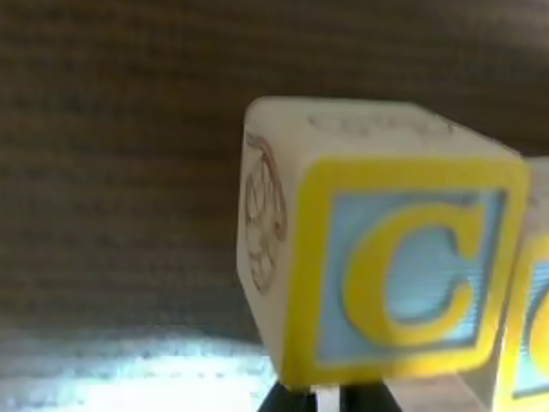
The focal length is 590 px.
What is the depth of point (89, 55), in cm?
7.9
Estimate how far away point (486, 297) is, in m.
0.073
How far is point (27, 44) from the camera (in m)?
0.077
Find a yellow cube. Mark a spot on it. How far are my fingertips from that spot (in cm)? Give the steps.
Where the fingertips would meet: at (318, 398), depth: about 9.5 cm
Yellow cube: at (385, 196), depth: about 6.5 cm
Ahead = object depth - fingertip depth = 6.5 - 9.5 = -3.0 cm
Right of the fingertips: about 0.8 cm
Down from the fingertips: about -3.3 cm
Total distance = sqrt(ahead^2 + right^2 + down^2) = sqrt((-3.0)^2 + 0.8^2 + (-3.3)^2) = 4.5 cm
